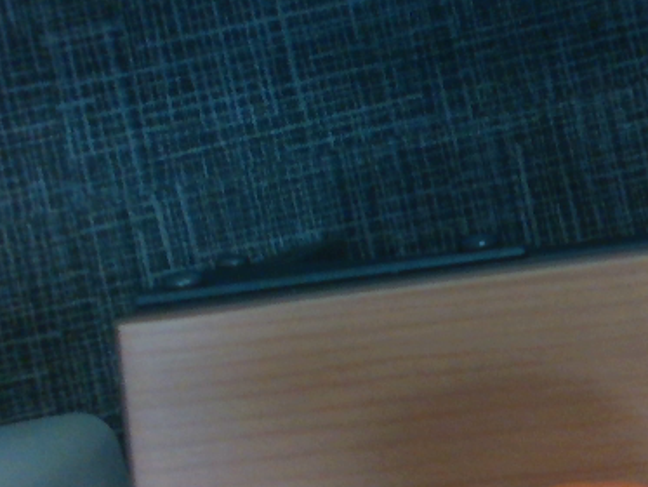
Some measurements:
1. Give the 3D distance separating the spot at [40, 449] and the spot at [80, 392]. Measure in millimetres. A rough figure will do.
roughly 77 mm
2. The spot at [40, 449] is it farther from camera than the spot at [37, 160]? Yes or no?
no
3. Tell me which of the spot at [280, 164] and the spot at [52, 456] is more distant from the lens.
the spot at [280, 164]
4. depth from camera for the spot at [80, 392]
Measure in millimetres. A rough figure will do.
roughly 518 mm
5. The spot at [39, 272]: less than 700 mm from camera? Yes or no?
yes
